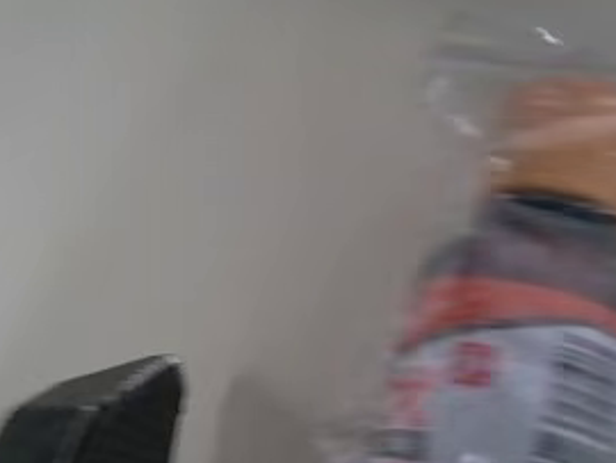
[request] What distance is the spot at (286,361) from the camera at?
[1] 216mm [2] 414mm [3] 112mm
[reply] 3
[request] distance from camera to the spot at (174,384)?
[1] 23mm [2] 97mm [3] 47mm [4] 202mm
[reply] 2
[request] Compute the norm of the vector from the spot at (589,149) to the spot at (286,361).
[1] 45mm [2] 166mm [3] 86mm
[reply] 1
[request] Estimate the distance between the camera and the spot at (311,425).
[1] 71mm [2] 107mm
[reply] 2
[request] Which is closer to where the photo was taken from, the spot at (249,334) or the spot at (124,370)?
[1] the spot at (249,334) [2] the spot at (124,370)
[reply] 2
